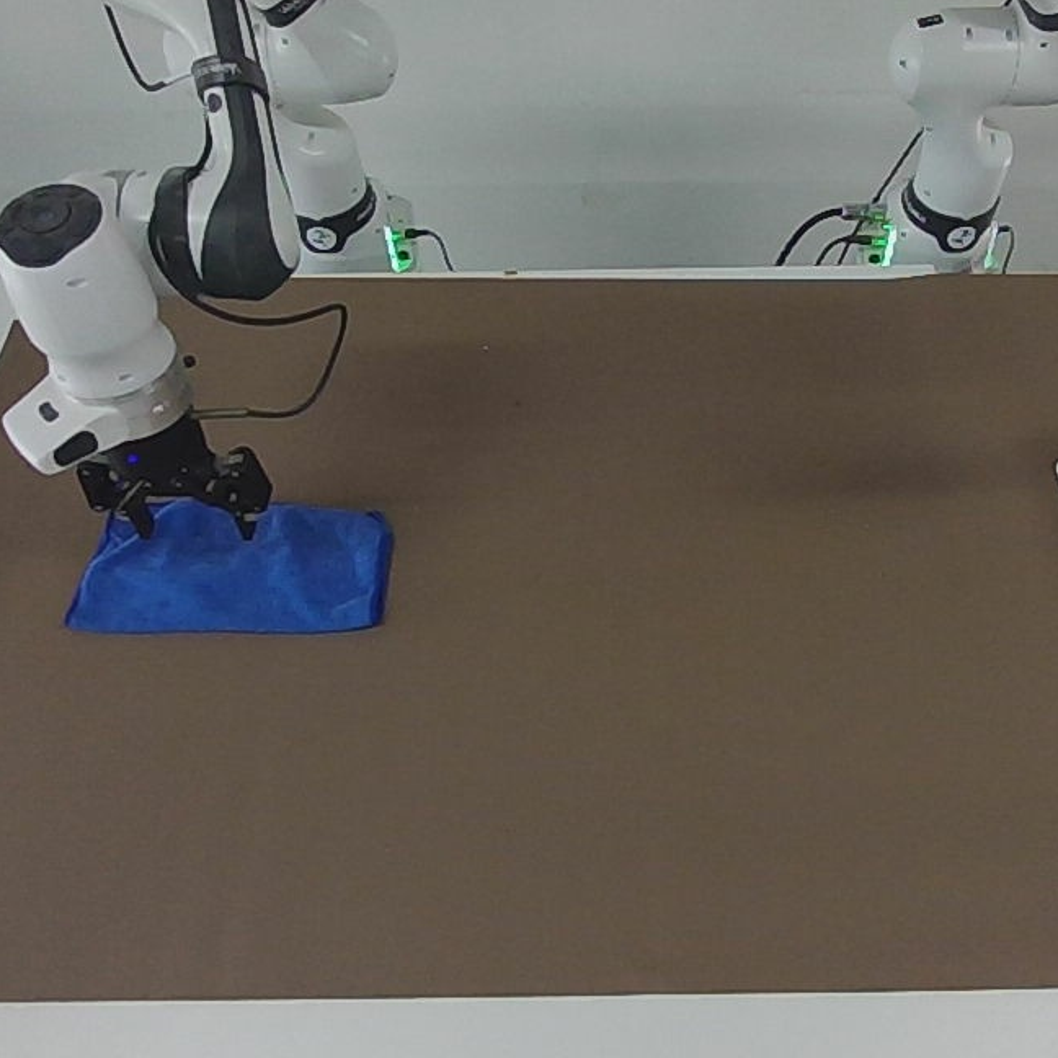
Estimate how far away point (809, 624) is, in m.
0.970
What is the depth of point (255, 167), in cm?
74.3
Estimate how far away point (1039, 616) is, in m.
0.976
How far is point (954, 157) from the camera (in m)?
1.221
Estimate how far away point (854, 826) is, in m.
0.859
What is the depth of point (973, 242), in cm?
133.2
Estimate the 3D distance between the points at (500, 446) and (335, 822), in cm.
41.6
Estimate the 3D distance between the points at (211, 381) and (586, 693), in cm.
57.5
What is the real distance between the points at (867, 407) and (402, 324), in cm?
55.5
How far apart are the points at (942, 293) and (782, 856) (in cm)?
71.6
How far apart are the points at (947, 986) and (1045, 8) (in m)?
0.956
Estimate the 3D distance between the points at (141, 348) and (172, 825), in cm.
41.1
